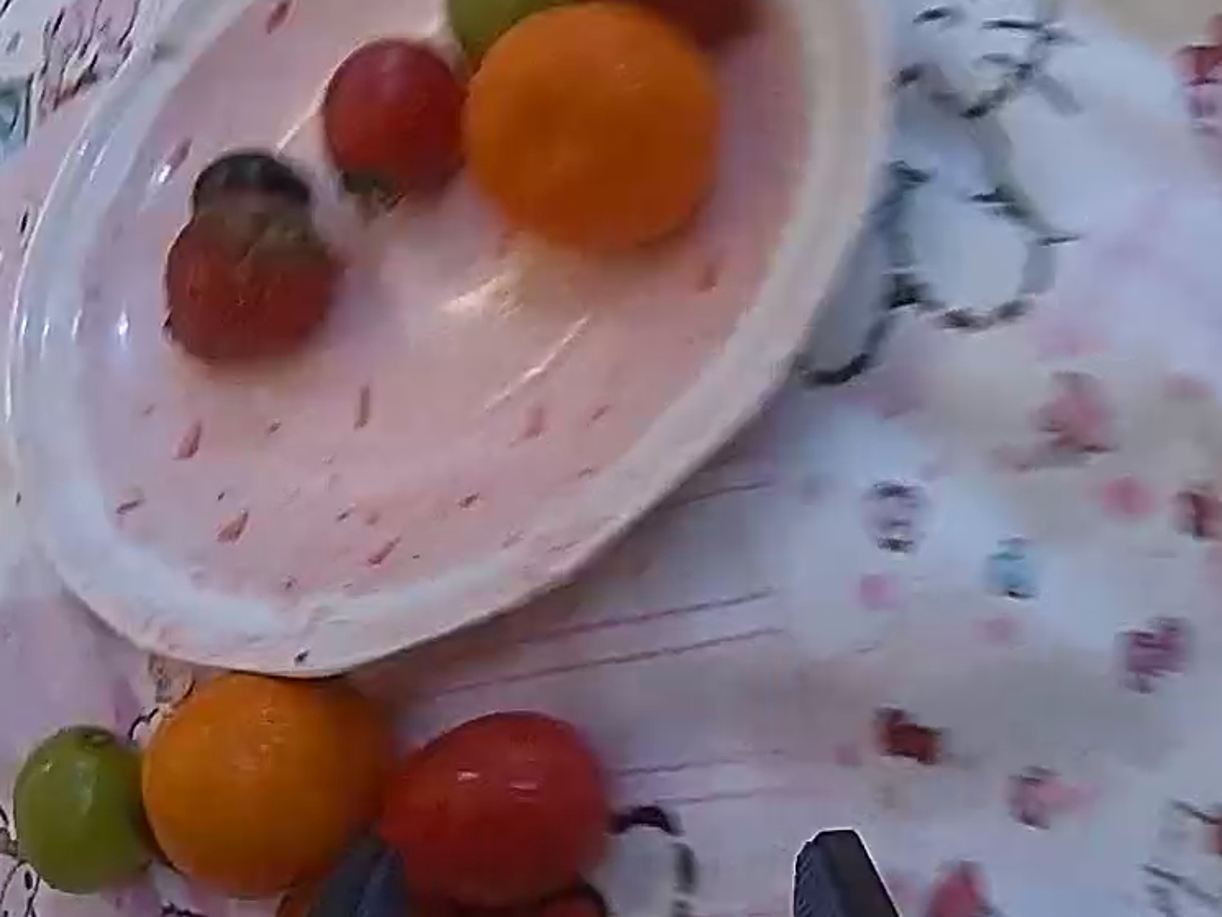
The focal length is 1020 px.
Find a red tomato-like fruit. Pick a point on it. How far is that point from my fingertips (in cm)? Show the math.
Where the fingertips would meet: pixel (609, 882), depth ≈ 12.9 cm
Red tomato-like fruit: pixel (499, 804), depth ≈ 14.2 cm
Ahead = object depth - fingertip depth = 14.2 - 12.9 = 1.3 cm
Right of the fingertips ≈ -1.6 cm
Down from the fingertips ≈ -0.8 cm
Straight-line distance = sqrt(ahead^2 + right^2 + down^2) = sqrt(1.3^2 + (-1.6)^2 + (-0.8)^2) = 2.2 cm
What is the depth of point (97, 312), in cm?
21.3
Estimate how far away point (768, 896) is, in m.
0.138
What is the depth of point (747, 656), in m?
0.144
